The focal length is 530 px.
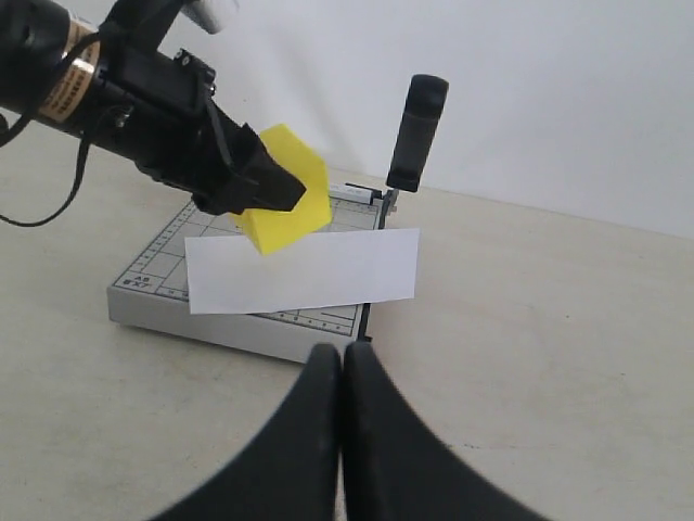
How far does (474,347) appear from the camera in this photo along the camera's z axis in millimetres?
428

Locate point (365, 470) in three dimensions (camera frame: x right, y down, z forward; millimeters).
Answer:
(3, 31, 72)

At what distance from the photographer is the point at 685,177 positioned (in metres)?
0.616

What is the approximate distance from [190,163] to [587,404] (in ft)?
1.059

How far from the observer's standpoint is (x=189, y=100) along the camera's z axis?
283 millimetres

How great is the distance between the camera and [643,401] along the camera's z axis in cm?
40.4

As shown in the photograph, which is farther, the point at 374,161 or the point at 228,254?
the point at 374,161

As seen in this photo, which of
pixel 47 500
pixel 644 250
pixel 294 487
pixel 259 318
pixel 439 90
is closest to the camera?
pixel 294 487

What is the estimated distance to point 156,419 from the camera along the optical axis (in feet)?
1.085

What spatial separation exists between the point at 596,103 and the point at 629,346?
0.910 feet

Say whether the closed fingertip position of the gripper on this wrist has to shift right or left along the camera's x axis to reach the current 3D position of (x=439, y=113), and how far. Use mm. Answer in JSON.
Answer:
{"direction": "right", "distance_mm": 43}

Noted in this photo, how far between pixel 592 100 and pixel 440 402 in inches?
15.74

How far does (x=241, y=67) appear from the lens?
653mm

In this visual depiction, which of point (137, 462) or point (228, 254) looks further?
point (228, 254)

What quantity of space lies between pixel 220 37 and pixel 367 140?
8.36 inches

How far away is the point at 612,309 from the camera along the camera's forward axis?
503 mm

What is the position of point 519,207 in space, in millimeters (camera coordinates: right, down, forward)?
(218, -38, 669)

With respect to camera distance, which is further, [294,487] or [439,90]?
[439,90]

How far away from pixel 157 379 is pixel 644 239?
1.846ft

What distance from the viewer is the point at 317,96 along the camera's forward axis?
65.2cm

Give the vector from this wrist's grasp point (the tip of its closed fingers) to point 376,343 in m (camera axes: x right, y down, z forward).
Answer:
(0.025, 0.051, 0.298)

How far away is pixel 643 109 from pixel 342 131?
33.9 centimetres

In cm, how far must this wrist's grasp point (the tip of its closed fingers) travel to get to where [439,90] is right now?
15.6

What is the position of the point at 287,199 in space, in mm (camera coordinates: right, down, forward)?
(-37, -25, 342)

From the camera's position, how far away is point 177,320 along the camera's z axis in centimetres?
37.6

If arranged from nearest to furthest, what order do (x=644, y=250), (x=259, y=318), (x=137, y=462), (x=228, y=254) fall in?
(x=137, y=462)
(x=259, y=318)
(x=228, y=254)
(x=644, y=250)

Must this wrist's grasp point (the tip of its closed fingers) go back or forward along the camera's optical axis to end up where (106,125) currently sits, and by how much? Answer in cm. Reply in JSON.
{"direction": "forward", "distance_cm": 14.8}
